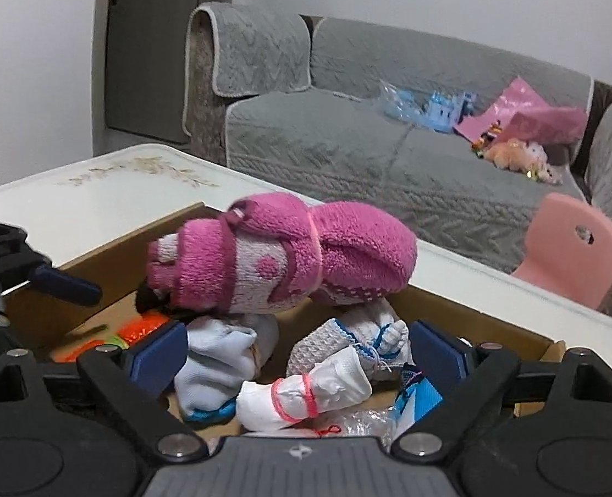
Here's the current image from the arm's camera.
farther from camera: pixel x=549, y=132 or pixel x=46, y=142? Return JSON. Answer: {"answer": "pixel x=46, y=142"}
Is pixel x=480, y=175 less than 2 m away from where the picture was taken? Return JSON. Answer: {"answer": true}
Please compare pixel x=420, y=54 and pixel x=551, y=117 and say which is nearer to the camera. Return JSON. Answer: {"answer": "pixel x=551, y=117"}
Pixel x=158, y=71 and pixel x=508, y=34: which of them is farther from the lens? Return JSON. Answer: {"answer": "pixel x=158, y=71"}
I'd like to know the distance between pixel x=551, y=117 and pixel x=480, y=175. (Unit: m) Return JSON. Answer: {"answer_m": 0.33}
How far is pixel x=46, y=142 to pixel x=508, y=34? (Unit: m) Return JSON. Answer: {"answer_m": 1.81}
What's the straight distance from pixel x=549, y=132 over to pixel x=420, y=54? (Unit: m) Return JSON. Answer: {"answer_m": 0.60}
